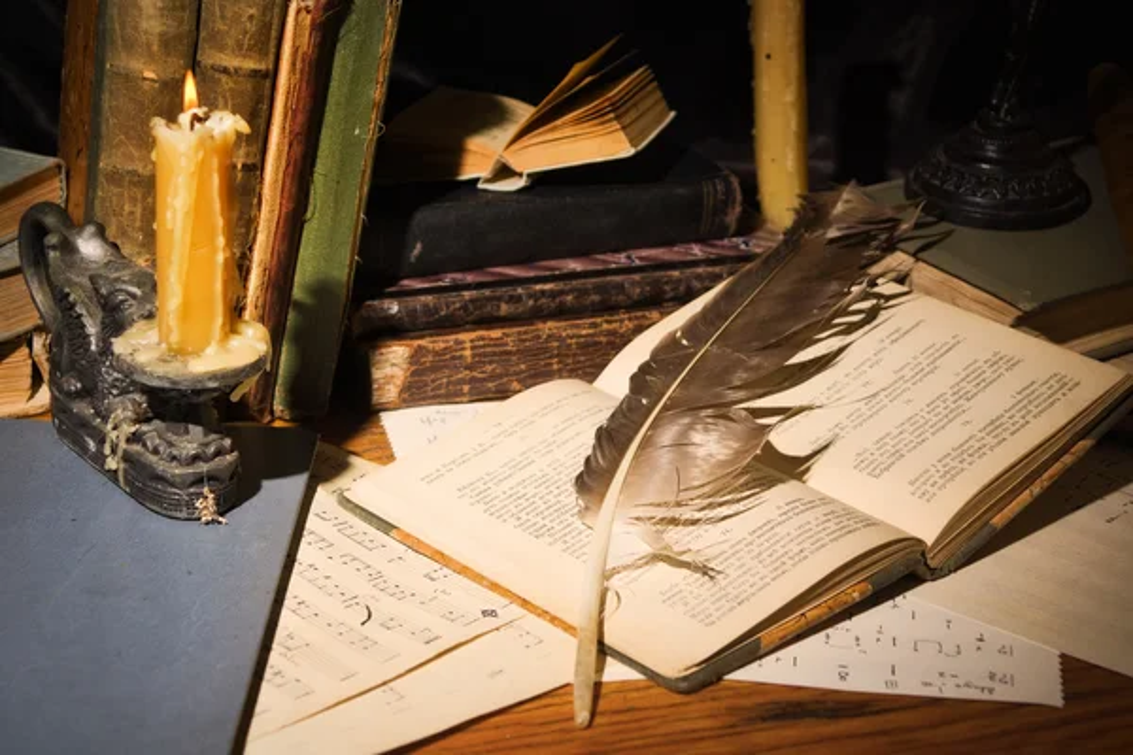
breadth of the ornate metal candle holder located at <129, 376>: 8 cm
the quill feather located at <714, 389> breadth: 8 cm
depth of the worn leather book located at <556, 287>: 100 cm
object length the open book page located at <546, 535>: 21 cm
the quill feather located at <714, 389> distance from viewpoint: 91 cm
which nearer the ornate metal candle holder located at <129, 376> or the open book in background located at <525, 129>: the ornate metal candle holder
